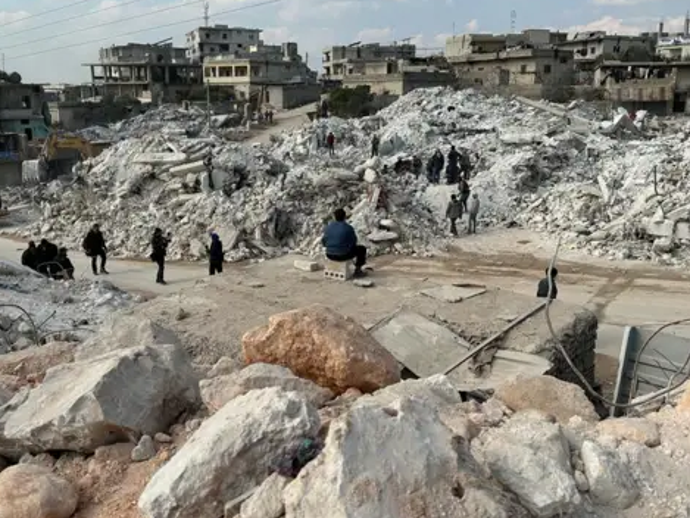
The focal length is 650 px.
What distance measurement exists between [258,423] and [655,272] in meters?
12.6

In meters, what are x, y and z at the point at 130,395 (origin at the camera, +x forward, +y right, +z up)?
(3.42, -1.12, -0.71)

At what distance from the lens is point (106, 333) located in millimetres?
5158

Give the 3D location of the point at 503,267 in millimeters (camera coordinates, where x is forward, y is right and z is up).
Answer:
(14555, 3503, -168)

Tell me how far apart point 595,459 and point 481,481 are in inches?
24.7

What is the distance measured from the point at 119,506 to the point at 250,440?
0.77 meters

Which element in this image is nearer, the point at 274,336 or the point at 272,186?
the point at 274,336

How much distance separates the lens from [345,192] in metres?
17.7

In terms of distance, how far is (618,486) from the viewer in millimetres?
2750

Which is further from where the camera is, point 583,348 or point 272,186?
point 272,186

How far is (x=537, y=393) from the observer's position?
3.96 metres

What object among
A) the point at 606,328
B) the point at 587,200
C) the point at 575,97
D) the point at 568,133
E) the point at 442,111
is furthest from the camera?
the point at 575,97

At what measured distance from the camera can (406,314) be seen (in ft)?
21.7

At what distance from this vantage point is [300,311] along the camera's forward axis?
459cm

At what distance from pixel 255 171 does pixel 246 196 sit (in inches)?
63.4

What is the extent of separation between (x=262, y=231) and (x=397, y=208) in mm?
3610

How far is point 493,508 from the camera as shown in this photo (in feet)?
7.68

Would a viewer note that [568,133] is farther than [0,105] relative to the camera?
No

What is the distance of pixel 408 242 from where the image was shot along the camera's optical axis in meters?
15.9

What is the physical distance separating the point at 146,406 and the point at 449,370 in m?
2.62

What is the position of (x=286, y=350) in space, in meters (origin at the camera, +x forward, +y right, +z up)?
(4.40, -0.40, -0.61)

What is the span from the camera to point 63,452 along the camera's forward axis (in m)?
3.45

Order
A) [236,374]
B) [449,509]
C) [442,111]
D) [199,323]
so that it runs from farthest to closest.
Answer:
[442,111] > [199,323] > [236,374] > [449,509]
